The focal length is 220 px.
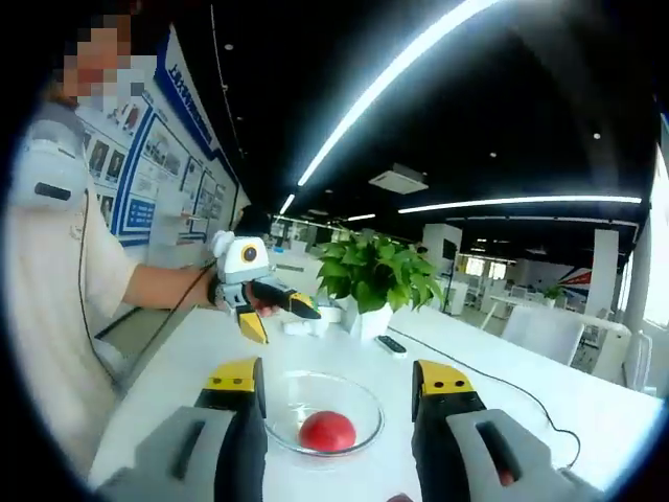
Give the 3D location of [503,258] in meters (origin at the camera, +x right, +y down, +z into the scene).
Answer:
(3.867, 0.033, 4.475)

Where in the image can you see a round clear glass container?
(287, 395)

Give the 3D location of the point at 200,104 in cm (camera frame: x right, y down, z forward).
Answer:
(-187.8, -197.1, 184.9)

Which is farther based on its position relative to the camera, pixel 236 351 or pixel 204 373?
pixel 236 351

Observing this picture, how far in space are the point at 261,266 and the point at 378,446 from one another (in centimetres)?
32.7

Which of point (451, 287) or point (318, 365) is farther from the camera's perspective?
point (451, 287)

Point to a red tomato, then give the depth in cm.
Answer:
(327, 430), 20.1 cm

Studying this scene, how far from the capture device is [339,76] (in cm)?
185.7

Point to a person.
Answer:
[52, 293]

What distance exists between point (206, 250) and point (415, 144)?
428.3 cm

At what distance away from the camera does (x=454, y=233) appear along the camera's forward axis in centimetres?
520.4

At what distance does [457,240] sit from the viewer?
16.901ft

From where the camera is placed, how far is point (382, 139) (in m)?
3.03

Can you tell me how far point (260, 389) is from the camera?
0.272 feet

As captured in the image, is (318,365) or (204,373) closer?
(204,373)

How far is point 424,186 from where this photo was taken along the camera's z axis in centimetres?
397.9

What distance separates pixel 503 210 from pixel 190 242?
236.69 inches

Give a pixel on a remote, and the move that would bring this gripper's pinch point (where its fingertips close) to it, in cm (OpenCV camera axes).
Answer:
(391, 344), offset (11.9, 19.6, 46.9)

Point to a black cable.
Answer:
[504, 381]

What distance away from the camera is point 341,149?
11.839 feet

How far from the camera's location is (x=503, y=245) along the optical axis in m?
4.56

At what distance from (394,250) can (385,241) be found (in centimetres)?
4.4

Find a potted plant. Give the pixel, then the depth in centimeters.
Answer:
(374, 274), 58.9 centimeters
